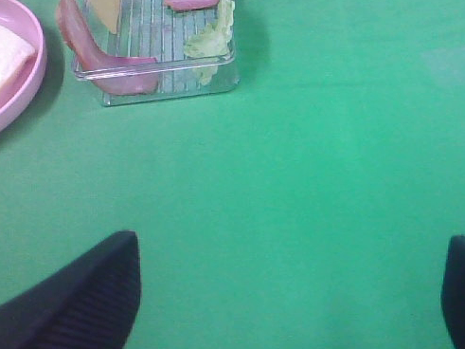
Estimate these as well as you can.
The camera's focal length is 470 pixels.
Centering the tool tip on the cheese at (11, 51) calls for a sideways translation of twenty-five centimetres to the left.
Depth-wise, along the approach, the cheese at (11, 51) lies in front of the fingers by thirty-three centimetres.
